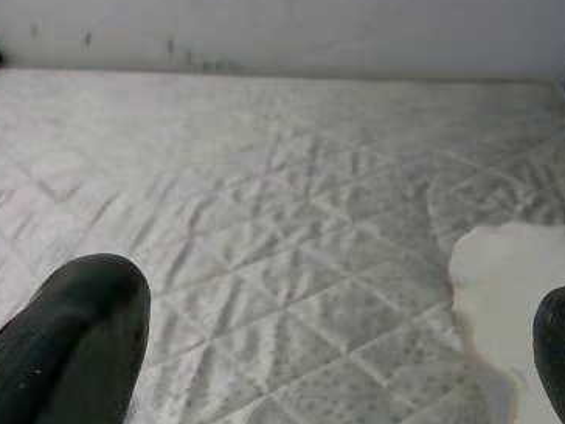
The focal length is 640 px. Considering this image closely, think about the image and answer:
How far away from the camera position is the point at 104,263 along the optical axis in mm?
97

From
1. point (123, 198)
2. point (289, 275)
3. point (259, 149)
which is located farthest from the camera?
point (259, 149)

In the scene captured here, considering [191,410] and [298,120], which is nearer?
[191,410]

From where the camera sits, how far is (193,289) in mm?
707

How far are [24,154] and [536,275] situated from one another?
80.9 cm

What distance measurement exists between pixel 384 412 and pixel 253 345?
14.9 cm

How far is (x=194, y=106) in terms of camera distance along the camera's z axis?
119.7 centimetres

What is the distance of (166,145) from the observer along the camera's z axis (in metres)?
1.04

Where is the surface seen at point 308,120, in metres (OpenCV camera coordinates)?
(0.045, -0.161, 1.131)

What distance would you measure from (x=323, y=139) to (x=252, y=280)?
0.41 meters

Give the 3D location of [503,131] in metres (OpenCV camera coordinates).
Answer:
(0.378, -0.137, 1.074)

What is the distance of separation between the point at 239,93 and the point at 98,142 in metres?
0.32

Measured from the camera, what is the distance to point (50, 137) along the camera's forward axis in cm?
108.2

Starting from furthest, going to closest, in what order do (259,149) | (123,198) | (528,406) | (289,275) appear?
(259,149) > (123,198) > (289,275) > (528,406)

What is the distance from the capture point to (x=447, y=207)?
0.86m

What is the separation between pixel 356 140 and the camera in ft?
3.46

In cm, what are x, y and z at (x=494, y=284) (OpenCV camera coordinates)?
(19.9, 6.9, 58.2)

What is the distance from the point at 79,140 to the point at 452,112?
0.66 meters

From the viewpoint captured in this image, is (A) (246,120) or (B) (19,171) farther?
(A) (246,120)

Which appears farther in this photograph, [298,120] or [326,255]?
[298,120]

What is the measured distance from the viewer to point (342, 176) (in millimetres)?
944

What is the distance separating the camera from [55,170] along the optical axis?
0.97 m

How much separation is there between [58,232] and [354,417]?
47.2 cm
